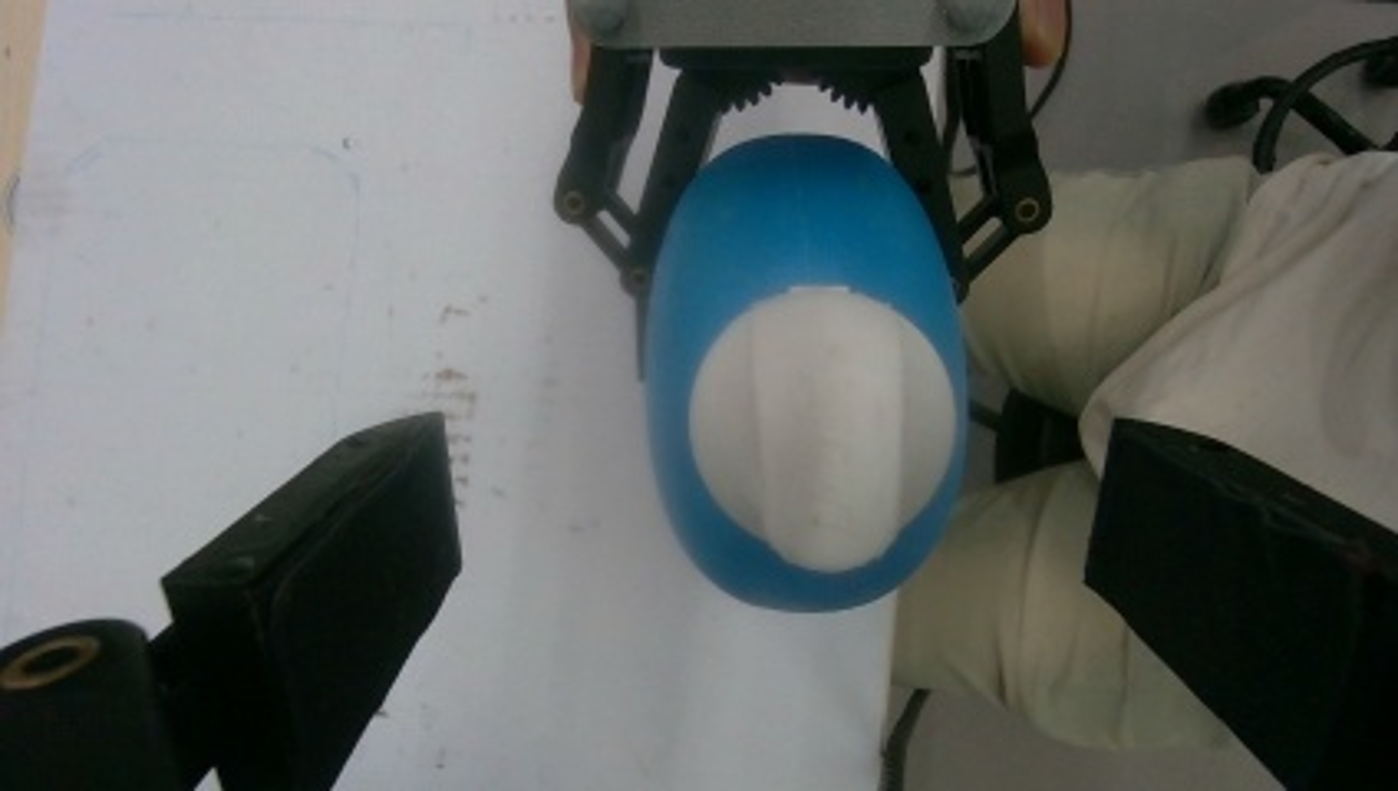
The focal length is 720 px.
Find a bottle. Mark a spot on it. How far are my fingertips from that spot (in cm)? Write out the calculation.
Where the fingertips would meet: at (760, 443), depth ≈ 11.4 cm
Bottle: at (799, 387), depth ≈ 9.4 cm
Ahead = object depth - fingertip depth = 9.4 - 11.4 = -2.0 cm
Right of the fingertips ≈ 0.3 cm
Down from the fingertips ≈ -0.9 cm
Straight-line distance = √(ahead² + right² + down²) = √((-2.0)² + 0.3² + (-0.9)²) = 2.2 cm
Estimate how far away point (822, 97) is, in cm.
36.5
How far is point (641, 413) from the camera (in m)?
0.368
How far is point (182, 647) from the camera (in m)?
0.060
